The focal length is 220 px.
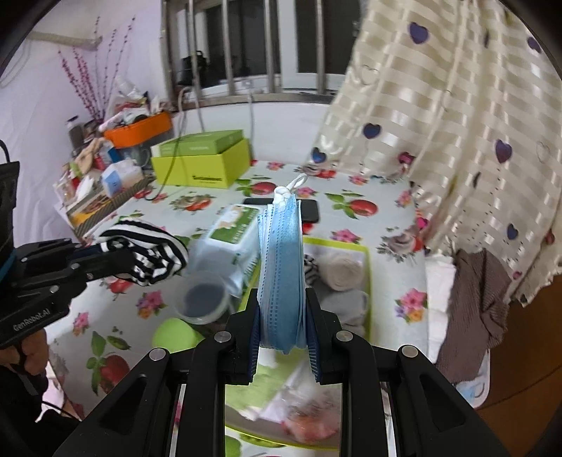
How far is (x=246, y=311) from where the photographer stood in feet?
0.317

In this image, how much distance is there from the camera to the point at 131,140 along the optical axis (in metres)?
0.557

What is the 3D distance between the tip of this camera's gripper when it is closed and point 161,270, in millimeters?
99

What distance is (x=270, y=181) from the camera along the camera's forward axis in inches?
21.91

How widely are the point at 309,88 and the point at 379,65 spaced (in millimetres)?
239

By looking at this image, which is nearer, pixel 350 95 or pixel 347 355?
pixel 347 355

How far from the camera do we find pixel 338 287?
0.794 feet

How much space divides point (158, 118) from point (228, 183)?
0.424m

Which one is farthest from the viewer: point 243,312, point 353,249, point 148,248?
point 353,249

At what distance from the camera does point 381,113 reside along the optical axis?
1.232ft

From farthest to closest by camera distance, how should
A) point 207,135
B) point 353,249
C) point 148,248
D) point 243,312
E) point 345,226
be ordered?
point 207,135 > point 345,226 > point 353,249 > point 148,248 > point 243,312

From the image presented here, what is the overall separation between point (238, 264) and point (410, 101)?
0.463 meters

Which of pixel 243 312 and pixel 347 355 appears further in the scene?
pixel 243 312

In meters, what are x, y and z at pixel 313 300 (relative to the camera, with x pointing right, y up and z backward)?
(0.017, -0.031, -0.105)

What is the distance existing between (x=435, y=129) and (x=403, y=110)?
8.8cm

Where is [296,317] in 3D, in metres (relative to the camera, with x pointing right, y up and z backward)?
(0.008, -0.039, -0.101)

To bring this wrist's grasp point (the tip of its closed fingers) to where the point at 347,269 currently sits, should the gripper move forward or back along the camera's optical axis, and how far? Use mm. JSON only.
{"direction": "forward", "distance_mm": 115}

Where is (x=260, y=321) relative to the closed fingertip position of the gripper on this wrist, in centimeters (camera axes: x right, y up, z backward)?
(-1.1, -0.3, 3.1)

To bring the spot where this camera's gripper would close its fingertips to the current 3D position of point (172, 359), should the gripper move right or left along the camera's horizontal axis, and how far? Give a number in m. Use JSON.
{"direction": "left", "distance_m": 0.044}

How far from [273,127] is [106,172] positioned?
57.8cm

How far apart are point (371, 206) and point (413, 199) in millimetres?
106

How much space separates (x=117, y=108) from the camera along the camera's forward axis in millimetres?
531

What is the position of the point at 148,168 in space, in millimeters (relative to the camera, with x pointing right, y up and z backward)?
(-485, 258, -660)

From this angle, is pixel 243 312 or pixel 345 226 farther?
pixel 345 226

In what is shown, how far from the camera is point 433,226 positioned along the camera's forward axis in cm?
50.2

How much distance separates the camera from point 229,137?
50.8 centimetres

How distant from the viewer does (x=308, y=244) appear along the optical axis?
337 mm
